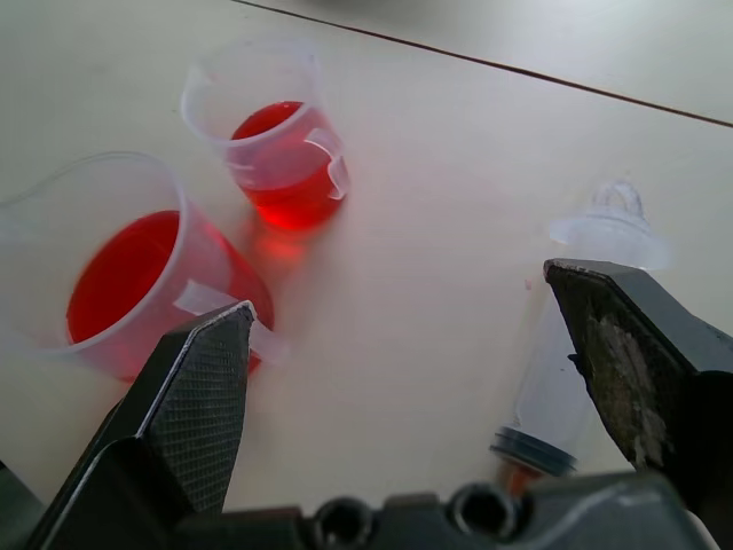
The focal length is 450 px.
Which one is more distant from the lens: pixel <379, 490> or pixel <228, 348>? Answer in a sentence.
Of pixel <379, 490> and pixel <228, 348>, the more distant from the viewpoint is pixel <379, 490>.
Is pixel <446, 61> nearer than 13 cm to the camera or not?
No
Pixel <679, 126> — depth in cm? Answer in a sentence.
The estimated depth of pixel <679, 126> from the camera is 27 cm.
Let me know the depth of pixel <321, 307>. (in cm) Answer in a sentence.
From the viewpoint of this photo, pixel <321, 307> is 25 cm away.
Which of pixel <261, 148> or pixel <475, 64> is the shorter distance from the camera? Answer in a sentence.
From the camera's viewpoint, the closer of pixel <261, 148> and pixel <475, 64> is pixel <261, 148>.
